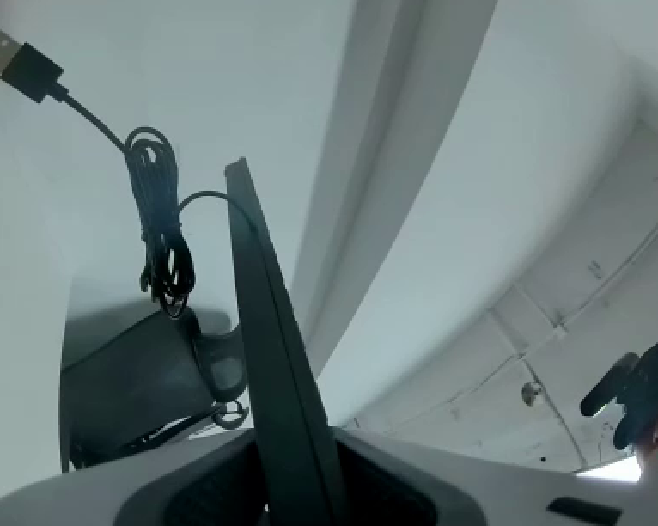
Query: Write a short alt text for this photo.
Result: A gripper holds a long, dark, flat object with a bundled USB cable attached.
Query: From the camera, how far is the surface at (234, 93) (centimeters)? Round it. Reply in plain English.
Result: Estimated at 34 cm.
Query: How far does the surface at (260, 153) lie from the point of view of this shot (centimeters)? Round it. Reply in plain English.
Result: Around 44 cm.
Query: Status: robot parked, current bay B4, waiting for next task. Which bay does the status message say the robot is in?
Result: Bay B4
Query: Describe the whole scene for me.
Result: The view looks up past a gripper at pale walls and a white ceiling with pipes running along it. A long dark object with a coiled black cable is in the gripper, and part of a dark chair can be seen on the left. Some black equipment shows at the right edge.
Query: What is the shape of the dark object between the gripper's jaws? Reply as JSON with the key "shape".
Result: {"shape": "long, thin and flat"}
Query: What's the depth of the keyboard at (268, 385) in this frame (centimeters)? Round it. Reply in plain English.
Result: Around 9 cm.
